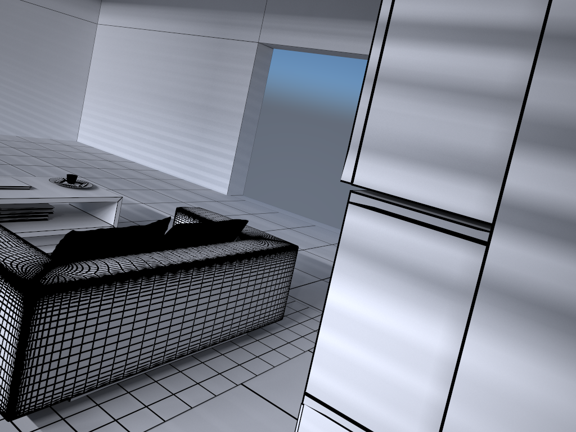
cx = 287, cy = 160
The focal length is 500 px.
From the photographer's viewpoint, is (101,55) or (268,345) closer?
(268,345)

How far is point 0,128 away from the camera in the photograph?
8.21 m

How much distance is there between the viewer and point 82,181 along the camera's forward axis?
409cm

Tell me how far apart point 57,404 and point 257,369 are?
3.14 feet

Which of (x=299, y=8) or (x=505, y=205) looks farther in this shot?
(x=299, y=8)

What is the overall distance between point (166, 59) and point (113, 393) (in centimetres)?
663

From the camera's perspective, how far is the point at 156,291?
212 centimetres

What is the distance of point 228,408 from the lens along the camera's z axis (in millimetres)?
2168

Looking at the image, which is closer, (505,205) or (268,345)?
(505,205)

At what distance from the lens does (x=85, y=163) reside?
7288 millimetres

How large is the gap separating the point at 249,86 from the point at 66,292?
5492 millimetres

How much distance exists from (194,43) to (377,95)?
7216 mm

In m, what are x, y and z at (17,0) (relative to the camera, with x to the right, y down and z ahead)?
(-4.35, -2.59, 7.98)

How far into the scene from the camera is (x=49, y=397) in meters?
1.81

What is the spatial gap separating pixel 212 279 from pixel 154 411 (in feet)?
2.01

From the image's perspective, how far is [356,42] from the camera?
6092mm

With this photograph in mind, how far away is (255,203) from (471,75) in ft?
20.7

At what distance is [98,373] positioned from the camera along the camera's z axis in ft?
6.45

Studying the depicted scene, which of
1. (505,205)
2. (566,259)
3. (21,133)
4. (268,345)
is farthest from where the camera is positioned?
(21,133)

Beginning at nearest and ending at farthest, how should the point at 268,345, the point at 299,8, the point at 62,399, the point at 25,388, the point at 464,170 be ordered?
1. the point at 464,170
2. the point at 25,388
3. the point at 62,399
4. the point at 268,345
5. the point at 299,8

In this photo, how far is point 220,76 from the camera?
7352 mm

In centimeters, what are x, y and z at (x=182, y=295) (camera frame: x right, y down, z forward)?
(-48, 61, 226)

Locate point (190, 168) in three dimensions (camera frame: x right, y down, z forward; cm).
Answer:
(-150, 12, 762)
